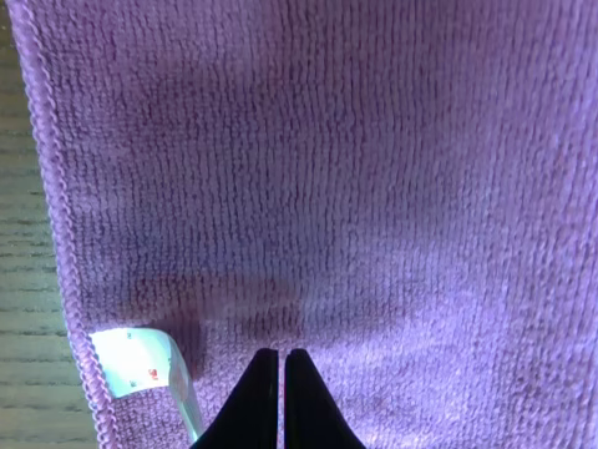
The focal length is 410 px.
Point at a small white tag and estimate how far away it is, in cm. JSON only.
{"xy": [142, 361], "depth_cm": 9.9}
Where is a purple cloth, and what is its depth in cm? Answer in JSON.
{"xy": [358, 178], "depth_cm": 9.3}
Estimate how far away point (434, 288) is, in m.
0.100
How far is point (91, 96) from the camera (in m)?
0.085
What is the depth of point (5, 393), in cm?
10.6
